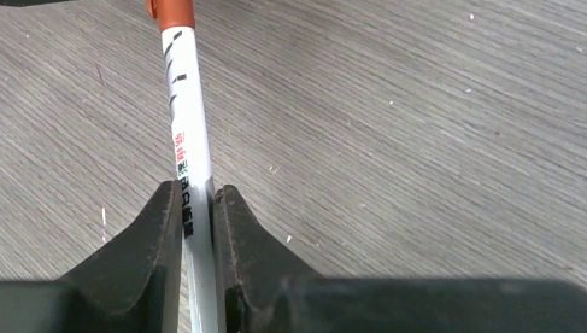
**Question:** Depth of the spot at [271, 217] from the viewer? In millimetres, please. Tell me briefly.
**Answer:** That's 250 millimetres.

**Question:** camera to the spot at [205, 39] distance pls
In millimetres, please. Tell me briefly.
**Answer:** The camera is 275 millimetres from the spot at [205, 39].

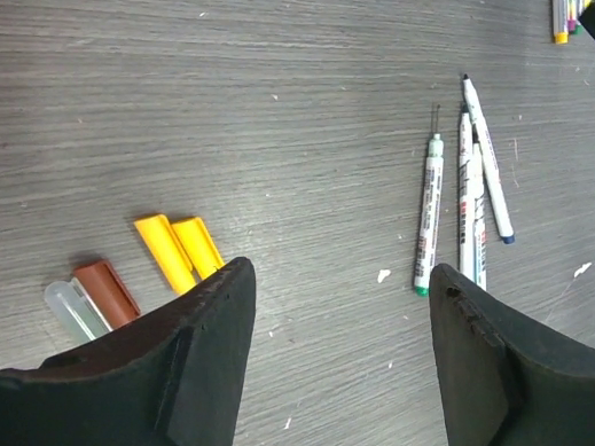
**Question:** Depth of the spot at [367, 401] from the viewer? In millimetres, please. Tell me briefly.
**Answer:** That's 323 millimetres.

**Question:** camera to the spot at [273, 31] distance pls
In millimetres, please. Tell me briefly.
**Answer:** The camera is 263 millimetres from the spot at [273, 31].

